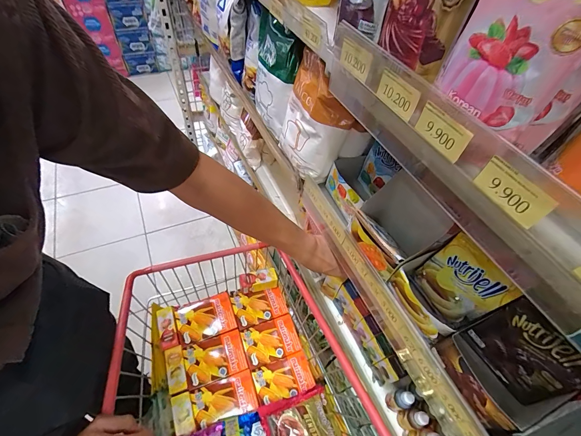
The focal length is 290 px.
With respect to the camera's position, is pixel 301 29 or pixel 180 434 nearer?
pixel 301 29

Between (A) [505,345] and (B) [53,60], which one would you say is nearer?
(B) [53,60]

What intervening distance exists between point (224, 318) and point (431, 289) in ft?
1.505

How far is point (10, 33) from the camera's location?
185 millimetres

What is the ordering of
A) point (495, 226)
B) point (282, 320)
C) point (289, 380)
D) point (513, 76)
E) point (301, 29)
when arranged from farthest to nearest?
point (282, 320) → point (289, 380) → point (301, 29) → point (495, 226) → point (513, 76)

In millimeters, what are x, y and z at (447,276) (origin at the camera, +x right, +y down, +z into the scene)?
(225, 83, 418)

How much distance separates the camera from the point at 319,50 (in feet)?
1.311

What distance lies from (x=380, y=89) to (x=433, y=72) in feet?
0.170

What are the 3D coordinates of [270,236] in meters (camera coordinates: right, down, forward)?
(-0.030, 0.028, 0.445)

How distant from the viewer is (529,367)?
353 mm

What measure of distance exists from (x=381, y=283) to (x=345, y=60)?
0.293 meters

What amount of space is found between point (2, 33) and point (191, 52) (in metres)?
1.243

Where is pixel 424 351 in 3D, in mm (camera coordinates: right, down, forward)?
(170, 170, 372)

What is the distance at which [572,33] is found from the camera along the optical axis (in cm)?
16.6

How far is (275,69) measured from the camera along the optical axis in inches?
20.80

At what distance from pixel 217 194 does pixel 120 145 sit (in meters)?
0.128

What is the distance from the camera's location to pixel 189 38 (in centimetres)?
120.7

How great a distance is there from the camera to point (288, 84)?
1.726 ft

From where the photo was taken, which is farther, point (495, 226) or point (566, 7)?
point (495, 226)

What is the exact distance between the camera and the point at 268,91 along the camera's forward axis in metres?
0.572

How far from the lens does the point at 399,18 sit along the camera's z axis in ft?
0.837

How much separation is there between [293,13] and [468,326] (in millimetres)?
507

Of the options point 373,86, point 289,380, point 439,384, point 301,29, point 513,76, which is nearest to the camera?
point 513,76
